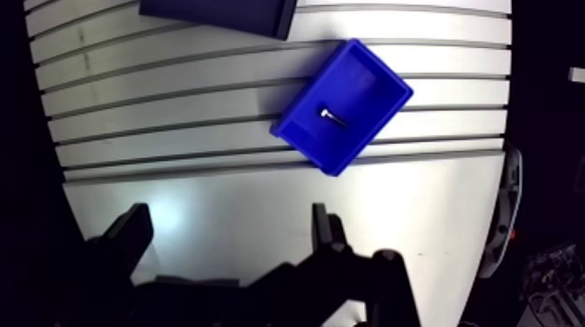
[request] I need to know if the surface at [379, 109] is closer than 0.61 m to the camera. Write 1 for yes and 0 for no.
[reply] 1
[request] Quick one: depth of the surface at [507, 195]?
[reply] about 0.511 m
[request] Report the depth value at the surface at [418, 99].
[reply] about 0.459 m
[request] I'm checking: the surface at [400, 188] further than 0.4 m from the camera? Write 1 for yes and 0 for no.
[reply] 1
